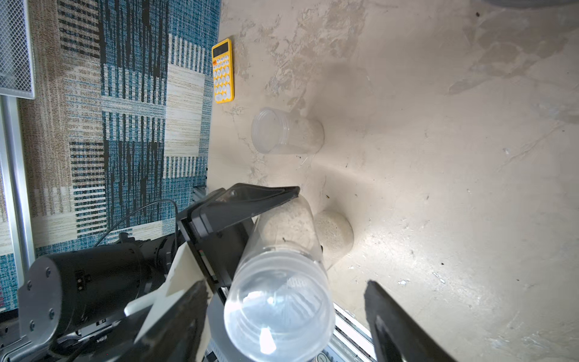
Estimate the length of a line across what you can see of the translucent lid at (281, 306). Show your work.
Physical span ≈ 5.4 cm
Edge pixels: (225, 305), (333, 307)
Span in pixels = sqrt((333 - 225)^2 + (307 - 305)^2) = 108 px
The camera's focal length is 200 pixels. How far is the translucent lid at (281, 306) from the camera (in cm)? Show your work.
Distance from the camera = focal length * physical span / span in pixels = 200 * 5.4 / 108 = 10.0 cm
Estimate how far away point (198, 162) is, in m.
0.734
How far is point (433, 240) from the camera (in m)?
0.280
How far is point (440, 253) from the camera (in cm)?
27.6
